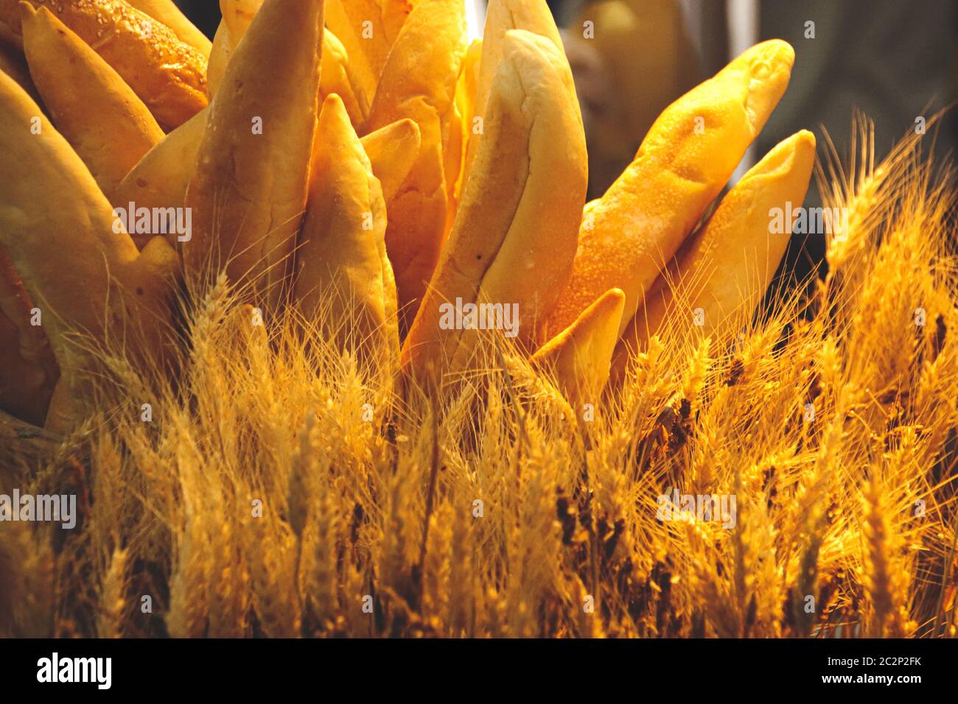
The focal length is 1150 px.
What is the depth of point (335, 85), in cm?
85.6
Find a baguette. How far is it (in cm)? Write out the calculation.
Position in the image: (511, 208)
Edge pixels: (460, 369), (558, 50)
Size in the image = √((558 − 460)² + (369 − 50)²) = 334 px
True size ≈ 22.0 cm
Depth = focal length × true size / size in the image = 1150 × 22.0 / 334 = 75.7 cm
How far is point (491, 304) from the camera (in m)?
0.762
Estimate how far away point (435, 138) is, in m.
0.851
